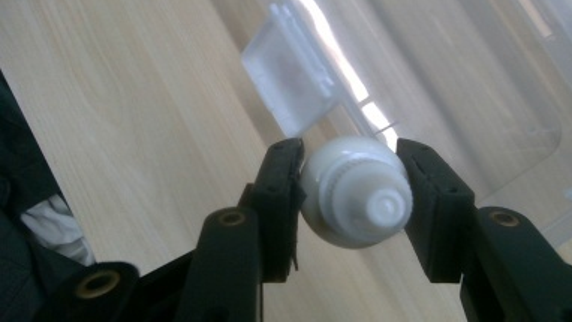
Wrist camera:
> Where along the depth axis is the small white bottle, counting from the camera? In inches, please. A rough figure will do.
Maybe 3 in.
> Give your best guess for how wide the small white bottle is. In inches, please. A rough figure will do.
About 1 in.
